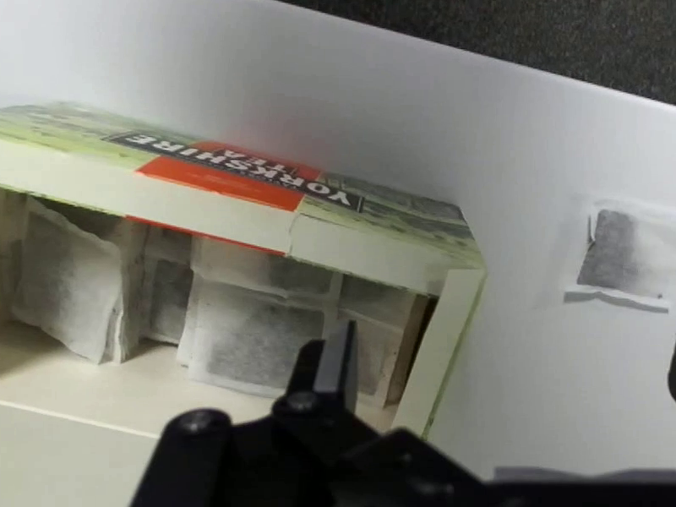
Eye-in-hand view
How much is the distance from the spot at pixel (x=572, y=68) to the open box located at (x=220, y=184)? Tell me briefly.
About 121.4cm apart.
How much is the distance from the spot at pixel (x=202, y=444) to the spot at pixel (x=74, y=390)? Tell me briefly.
About 24.8cm apart.
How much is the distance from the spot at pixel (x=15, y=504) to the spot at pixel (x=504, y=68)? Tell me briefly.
About 35.7cm apart.
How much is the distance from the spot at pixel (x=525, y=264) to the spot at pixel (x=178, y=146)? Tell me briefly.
About 22.4cm apart.
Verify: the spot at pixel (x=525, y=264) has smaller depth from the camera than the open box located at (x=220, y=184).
No.
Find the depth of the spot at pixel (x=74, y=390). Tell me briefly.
Around 32.5cm.
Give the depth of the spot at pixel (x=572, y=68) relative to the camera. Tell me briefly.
Looks like 128.9cm.
